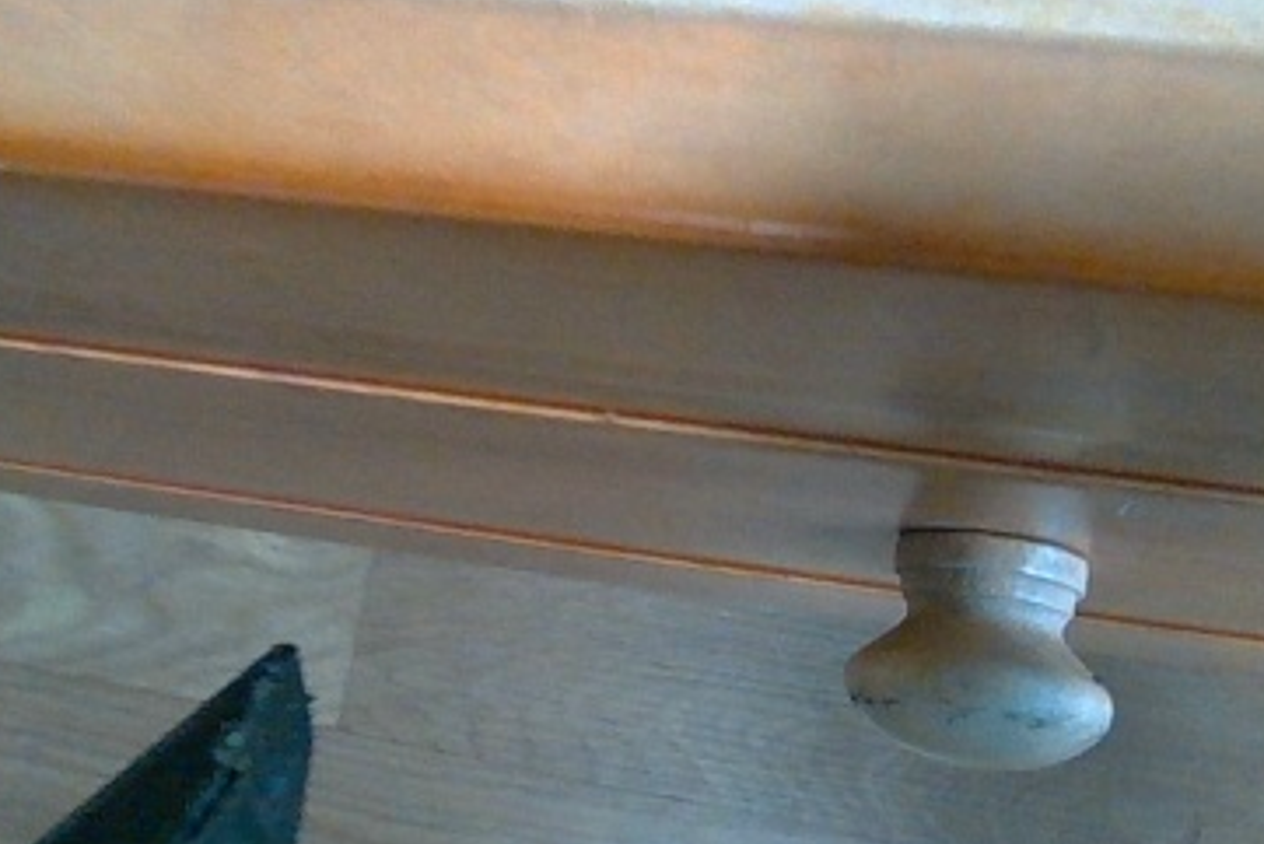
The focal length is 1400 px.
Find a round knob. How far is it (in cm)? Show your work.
Pixel: (982, 646)
Edge pixels: (967, 768), (1006, 537)
Span in the image = √((1006 − 967)² + (768 − 537)²) = 234 px
Actual span ≈ 2.1 cm
Distance = focal length × actual span / span in the image = 1400 × 2.1 / 234 = 12.6 cm
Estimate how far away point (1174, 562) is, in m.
0.13
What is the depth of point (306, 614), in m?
0.48
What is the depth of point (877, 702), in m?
0.13
